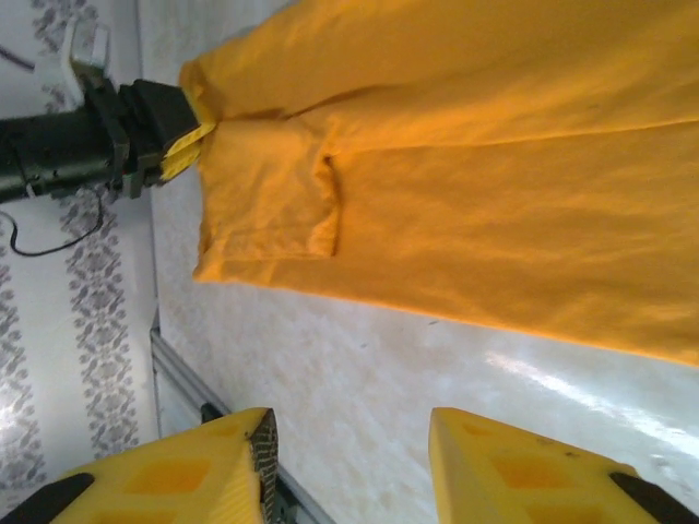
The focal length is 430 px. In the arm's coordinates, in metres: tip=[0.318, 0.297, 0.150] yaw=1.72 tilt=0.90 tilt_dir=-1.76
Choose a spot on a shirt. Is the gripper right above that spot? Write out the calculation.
Shirt: at (492, 164)
Going straight down, the gripper lands at: (598, 310)
Offset right in the picture ≈ -0.052 m
Offset up in the picture ≈ 0.061 m
Picture right, in the arm's axes = (cos(yaw), sin(yaw)) = (cos(1.72), sin(1.72)) = (-0.149, 0.989)
Picture up, in the arm's axes = (-sin(yaw), cos(yaw)) = (-0.989, -0.149)
Move = offset right × picture right + offset up × picture up = -0.052 × (-0.149, 0.989) + 0.061 × (-0.989, -0.149) = (-0.053, -0.061) m
Target = tip + move = (0.318, 0.297) + (-0.053, -0.061) = (0.265, 0.236) m
Length of the move = √((-0.053)² + (-0.061)²) = 0.081 m
Lined up (within 0.02 m)? 0.081 ≥ 0.02, so no
